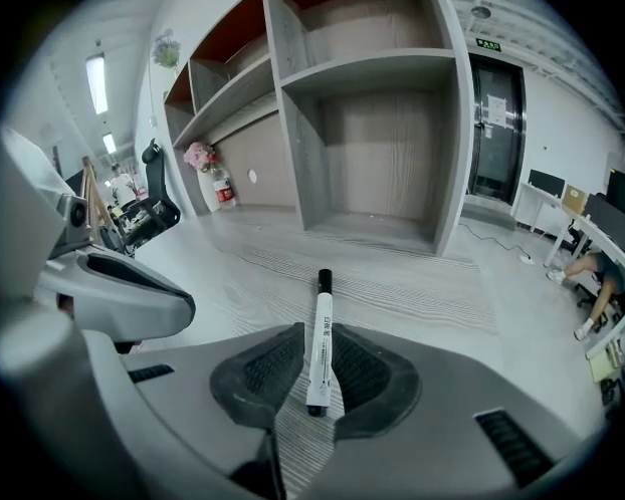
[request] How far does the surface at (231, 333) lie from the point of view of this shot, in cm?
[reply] 14.0cm
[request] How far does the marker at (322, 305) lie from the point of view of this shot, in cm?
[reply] 14.6cm
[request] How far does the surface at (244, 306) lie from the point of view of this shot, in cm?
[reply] 17.0cm
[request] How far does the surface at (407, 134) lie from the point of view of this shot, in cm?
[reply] 21.8cm
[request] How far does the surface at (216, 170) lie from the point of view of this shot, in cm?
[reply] 51.4cm
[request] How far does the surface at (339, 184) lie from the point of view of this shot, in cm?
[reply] 34.6cm
